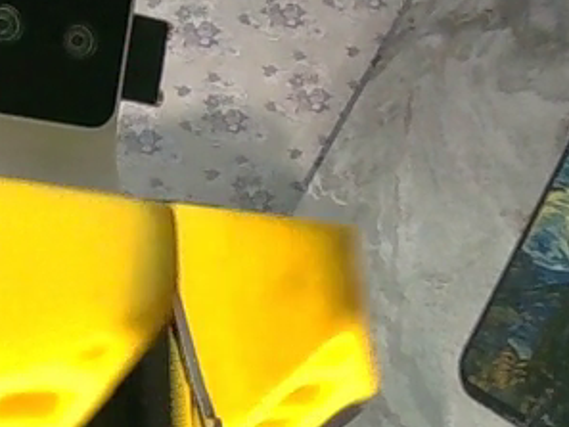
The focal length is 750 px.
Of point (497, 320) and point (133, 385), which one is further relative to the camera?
point (497, 320)

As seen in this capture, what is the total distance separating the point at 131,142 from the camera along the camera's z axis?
2.259 ft

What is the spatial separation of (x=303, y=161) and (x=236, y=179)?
0.069 m

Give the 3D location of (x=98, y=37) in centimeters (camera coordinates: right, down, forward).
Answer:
(-4.1, -3.9, 16.2)

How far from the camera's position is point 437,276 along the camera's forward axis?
0.464 m

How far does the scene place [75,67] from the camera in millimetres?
160

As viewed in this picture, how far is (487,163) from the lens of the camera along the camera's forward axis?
472 millimetres

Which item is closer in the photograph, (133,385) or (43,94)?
(133,385)

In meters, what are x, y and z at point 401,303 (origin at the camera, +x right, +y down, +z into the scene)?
(0.073, 0.057, 0.483)

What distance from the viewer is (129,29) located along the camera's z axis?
16.8cm

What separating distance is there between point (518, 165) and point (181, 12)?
0.360 m

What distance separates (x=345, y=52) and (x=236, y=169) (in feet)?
0.503

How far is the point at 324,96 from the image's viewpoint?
0.729m

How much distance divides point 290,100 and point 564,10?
0.297 m

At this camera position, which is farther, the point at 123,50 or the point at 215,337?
the point at 123,50

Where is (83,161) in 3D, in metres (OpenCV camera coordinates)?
(-0.045, -0.011, 0.163)

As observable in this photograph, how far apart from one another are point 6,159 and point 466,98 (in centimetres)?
42.6

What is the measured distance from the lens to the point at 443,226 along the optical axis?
48.3 centimetres

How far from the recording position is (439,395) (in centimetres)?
41.3

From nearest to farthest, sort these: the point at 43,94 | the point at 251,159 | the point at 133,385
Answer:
the point at 133,385, the point at 43,94, the point at 251,159

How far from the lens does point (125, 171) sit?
0.693 m

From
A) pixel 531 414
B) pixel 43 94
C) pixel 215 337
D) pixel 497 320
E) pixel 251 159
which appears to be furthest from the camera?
pixel 251 159

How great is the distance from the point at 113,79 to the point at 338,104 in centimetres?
58.1
